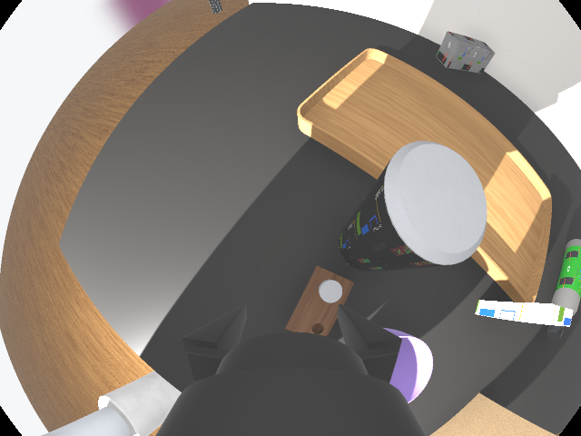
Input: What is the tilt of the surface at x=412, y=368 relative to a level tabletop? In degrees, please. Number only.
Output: 84
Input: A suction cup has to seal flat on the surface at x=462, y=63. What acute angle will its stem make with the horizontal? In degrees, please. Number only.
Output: 0
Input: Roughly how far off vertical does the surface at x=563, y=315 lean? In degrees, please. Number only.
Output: 90
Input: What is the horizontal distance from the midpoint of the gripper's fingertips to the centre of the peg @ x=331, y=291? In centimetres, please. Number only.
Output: 3.1
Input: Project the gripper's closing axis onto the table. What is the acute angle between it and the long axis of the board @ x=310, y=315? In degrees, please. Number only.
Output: 64
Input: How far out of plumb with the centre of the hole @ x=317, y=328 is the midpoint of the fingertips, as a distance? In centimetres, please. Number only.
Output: 2.9
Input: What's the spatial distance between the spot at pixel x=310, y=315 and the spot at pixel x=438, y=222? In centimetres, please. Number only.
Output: 13.6
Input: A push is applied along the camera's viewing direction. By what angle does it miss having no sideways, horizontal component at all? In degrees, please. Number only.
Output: 15
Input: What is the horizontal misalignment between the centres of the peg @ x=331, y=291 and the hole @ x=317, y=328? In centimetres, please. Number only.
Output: 3.5
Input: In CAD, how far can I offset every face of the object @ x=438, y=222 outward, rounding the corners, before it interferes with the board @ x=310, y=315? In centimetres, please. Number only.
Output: 1.2
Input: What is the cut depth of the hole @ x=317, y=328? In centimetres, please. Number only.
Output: 1.3
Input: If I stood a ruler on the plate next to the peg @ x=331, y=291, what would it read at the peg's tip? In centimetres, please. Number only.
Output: 1.7
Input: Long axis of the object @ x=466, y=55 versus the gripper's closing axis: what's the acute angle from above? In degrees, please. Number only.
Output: 13
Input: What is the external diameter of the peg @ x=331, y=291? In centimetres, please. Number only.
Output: 1.8
